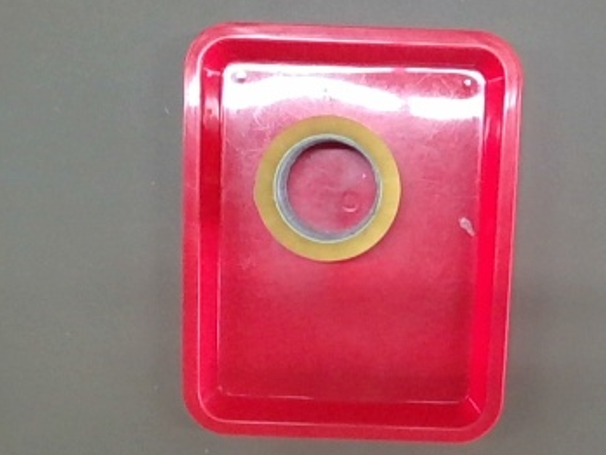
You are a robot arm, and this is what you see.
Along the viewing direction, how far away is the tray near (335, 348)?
I'd say 58 centimeters.
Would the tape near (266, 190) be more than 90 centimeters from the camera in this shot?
No.
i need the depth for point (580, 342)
55 centimeters from the camera.
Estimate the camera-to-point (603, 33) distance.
53 centimeters or so.
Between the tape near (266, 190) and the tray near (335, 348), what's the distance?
Looks like 15 centimeters.
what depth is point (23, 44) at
About 59 centimeters.
